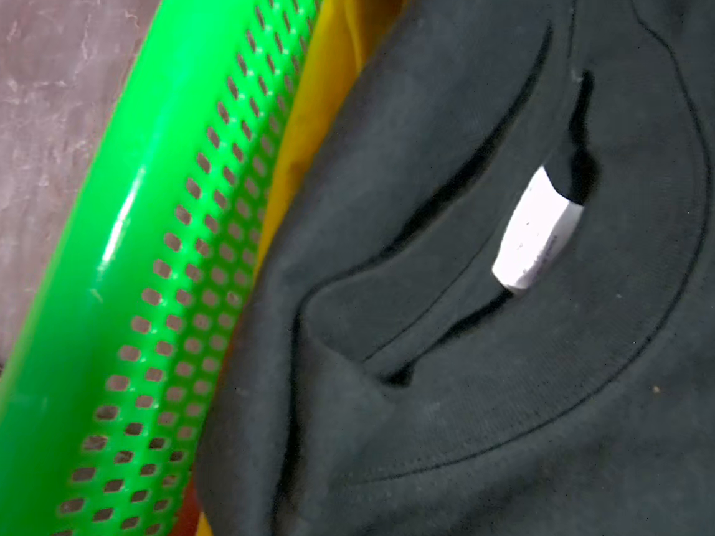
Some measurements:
(1) How far does the point at (53, 342) lie from the point of view of this shot? [cm]
Solution: 7.8
(2) What margin of depth does the point at (70, 170) have over the point at (445, 288)? [cm]
Solution: 8.2
(3) how far past the point at (24, 416) is the point at (667, 167), depth-wise
[cm]
Solution: 7.2
(4) Could you work out the distance between the point at (70, 170) and the point at (273, 30)? [cm]
Solution: 15.6
